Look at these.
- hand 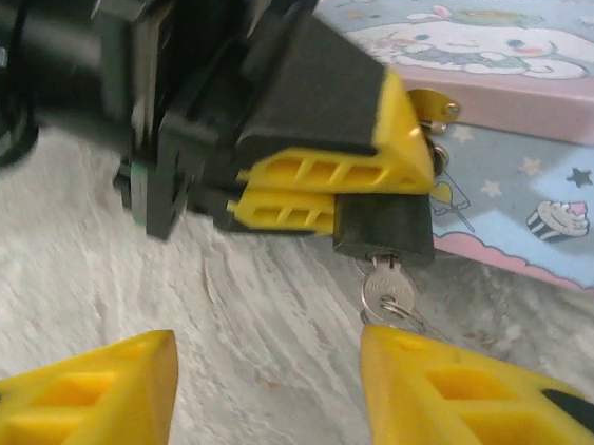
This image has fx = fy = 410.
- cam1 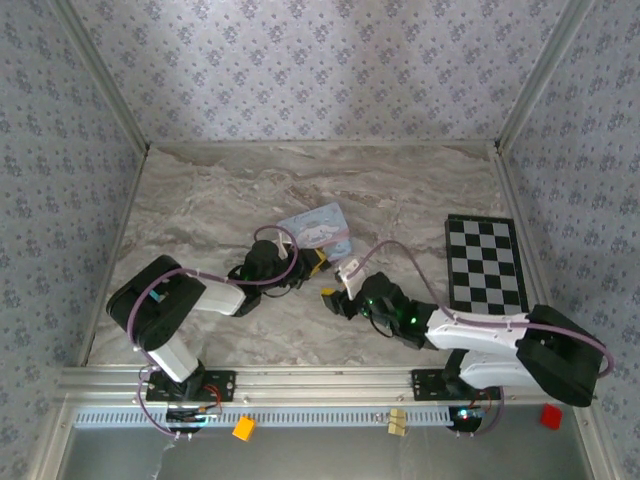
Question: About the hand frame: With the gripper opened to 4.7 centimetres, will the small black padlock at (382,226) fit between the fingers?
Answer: Yep

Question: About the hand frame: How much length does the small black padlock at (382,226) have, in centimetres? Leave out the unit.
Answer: 3

